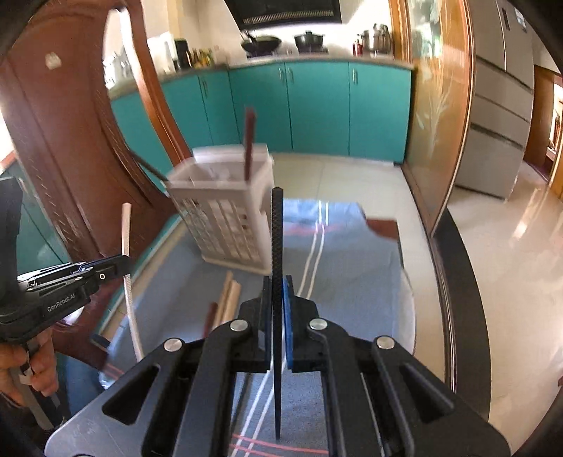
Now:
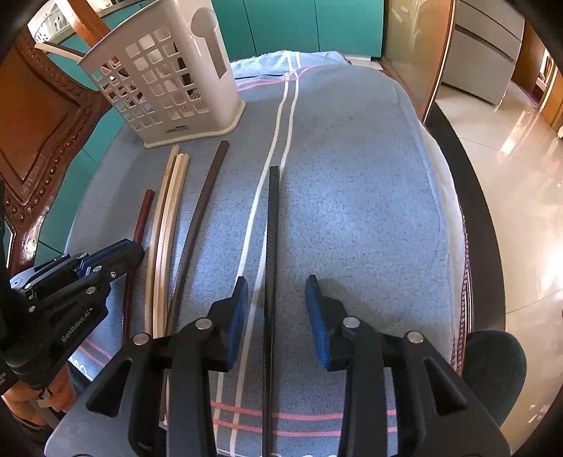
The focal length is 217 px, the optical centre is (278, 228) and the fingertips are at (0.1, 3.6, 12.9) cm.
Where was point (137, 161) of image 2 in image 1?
[196, 269]
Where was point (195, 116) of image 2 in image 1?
[249, 258]
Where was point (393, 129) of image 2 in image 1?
[382, 289]
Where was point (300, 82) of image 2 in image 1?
[325, 239]
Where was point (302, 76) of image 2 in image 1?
[327, 234]
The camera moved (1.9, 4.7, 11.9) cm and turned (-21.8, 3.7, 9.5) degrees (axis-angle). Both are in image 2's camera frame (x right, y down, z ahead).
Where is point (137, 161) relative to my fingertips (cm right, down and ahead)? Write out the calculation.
Same point in image 1: (196, 269)
Lens distortion: too large to triangulate
Depth ≈ 21.5 cm
Right of the camera ≈ -17.2 cm
Down from the camera ≈ -8.2 cm
From the fingertips = (right, down, depth) - fingertips = (-17.2, -8.2, 21.5) - (0.1, 3.6, 12.9) = (-17.3, -11.8, 8.6) cm
Is that point where the fingertips would close? no
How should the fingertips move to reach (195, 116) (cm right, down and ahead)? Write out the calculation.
Same point in image 1: (249, 258)
Lens distortion: too large to triangulate
Depth ≈ 18.4 cm
Right of the camera ≈ -8.3 cm
Down from the camera ≈ -11.2 cm
From the fingertips = (right, down, depth) - fingertips = (-8.3, -11.2, 18.4) - (0.1, 3.6, 12.9) = (-8.4, -14.8, 5.5) cm
Is that point where the fingertips would close? no
